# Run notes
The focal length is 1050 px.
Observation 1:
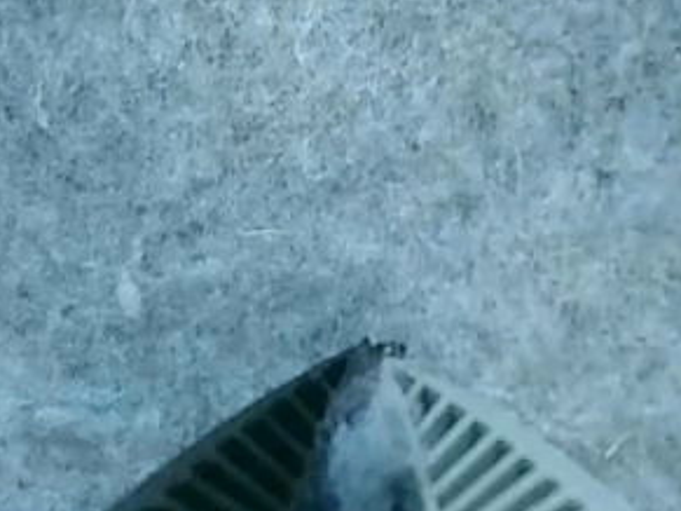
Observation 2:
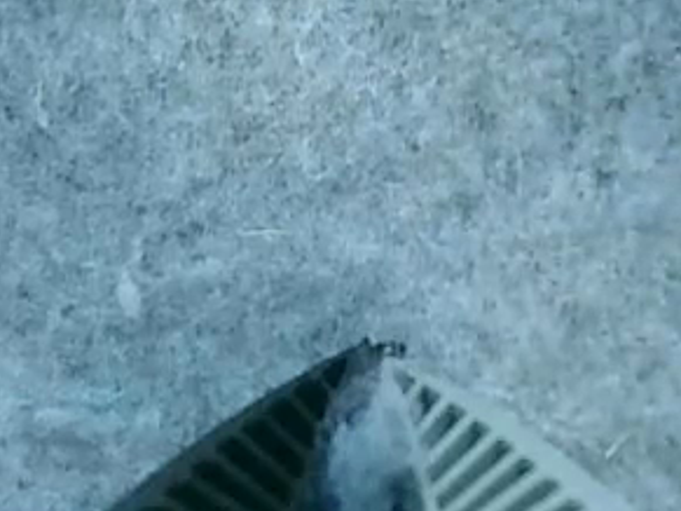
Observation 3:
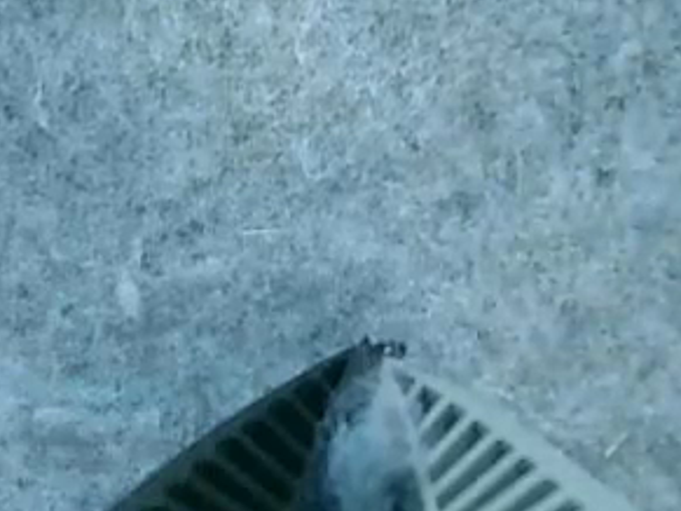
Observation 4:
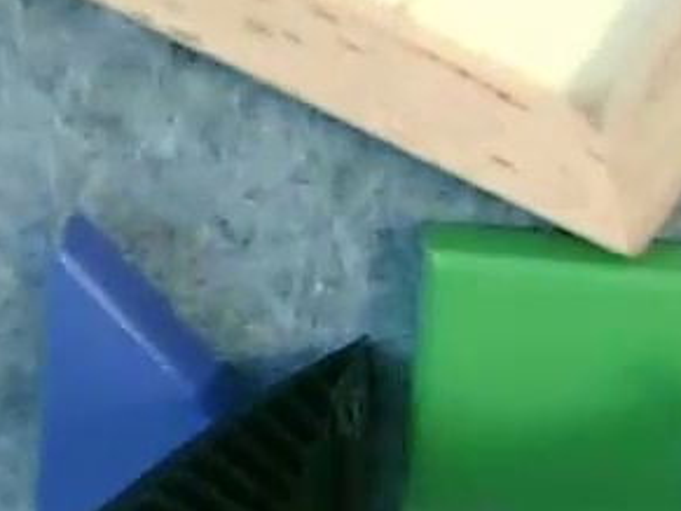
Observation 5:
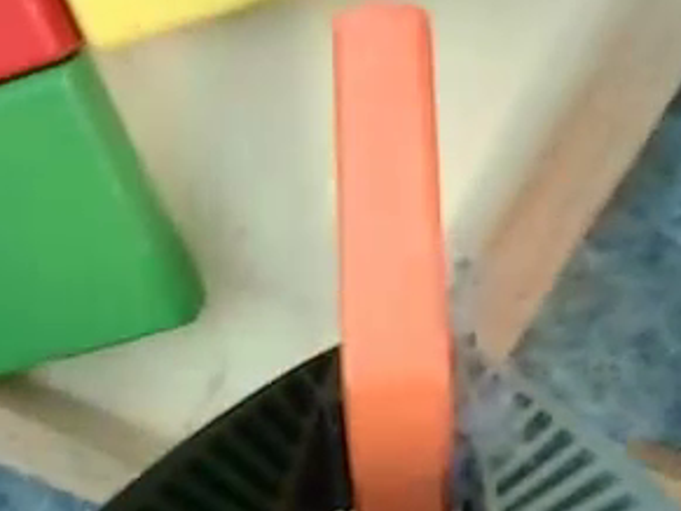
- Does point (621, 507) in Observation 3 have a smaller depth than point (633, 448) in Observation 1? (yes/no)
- yes
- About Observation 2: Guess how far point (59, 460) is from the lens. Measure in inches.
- ~5.7in
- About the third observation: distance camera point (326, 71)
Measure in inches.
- ~5.3in
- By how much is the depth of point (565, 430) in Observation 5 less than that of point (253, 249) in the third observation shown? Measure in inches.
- 1.2in
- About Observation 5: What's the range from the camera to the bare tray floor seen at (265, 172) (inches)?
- ~5.1in
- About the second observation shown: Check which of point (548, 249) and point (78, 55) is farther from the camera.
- point (78, 55)
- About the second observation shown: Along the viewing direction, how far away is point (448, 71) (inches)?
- ~5.1in
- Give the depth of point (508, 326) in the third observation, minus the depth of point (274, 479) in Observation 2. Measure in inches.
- 0.8in
